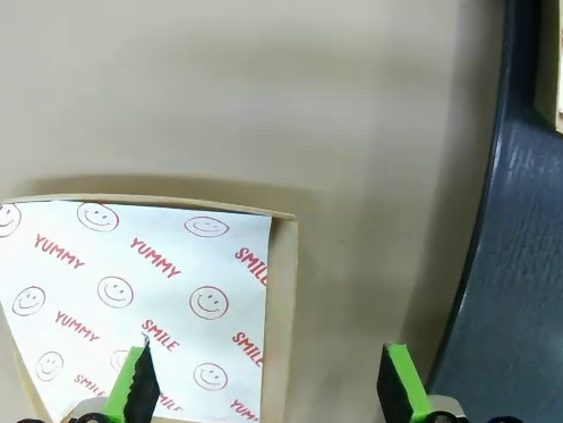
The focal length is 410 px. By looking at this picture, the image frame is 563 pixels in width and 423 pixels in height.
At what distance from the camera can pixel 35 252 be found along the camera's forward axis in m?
0.154

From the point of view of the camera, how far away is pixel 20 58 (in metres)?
0.157

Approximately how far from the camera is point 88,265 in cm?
16.8

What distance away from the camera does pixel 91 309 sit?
7.10 inches

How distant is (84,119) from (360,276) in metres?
0.142

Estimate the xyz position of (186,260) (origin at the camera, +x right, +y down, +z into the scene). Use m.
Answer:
(-0.042, 0.021, 0.178)

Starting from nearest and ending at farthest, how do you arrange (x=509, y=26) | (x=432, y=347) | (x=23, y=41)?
1. (x=509, y=26)
2. (x=23, y=41)
3. (x=432, y=347)

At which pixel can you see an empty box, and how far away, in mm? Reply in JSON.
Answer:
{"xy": [281, 302], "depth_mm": 185}

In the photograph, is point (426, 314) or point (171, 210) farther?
point (426, 314)

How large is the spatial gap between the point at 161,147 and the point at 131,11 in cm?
6.1

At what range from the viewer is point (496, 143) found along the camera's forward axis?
0.150m

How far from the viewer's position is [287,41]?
6.14 inches

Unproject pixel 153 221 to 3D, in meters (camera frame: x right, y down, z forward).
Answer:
(-0.051, 0.004, 0.157)

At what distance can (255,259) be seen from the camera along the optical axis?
0.588 feet

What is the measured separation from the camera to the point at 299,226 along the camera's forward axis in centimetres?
17.6

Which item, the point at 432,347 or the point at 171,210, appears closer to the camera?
the point at 171,210

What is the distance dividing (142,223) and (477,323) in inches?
6.36

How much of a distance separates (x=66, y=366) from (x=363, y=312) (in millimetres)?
155
